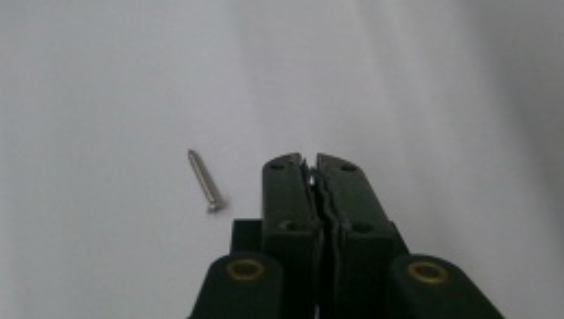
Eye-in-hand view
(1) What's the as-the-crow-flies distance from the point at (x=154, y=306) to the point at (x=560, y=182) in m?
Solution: 0.140
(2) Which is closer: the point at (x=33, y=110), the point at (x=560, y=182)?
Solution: point at (x=560, y=182)
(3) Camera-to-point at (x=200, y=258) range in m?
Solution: 0.162
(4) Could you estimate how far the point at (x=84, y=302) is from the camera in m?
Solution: 0.162
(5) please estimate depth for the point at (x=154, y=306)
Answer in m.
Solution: 0.159
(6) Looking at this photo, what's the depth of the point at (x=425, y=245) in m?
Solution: 0.156
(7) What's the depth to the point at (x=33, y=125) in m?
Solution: 0.182
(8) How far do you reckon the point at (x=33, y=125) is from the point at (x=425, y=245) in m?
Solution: 0.152
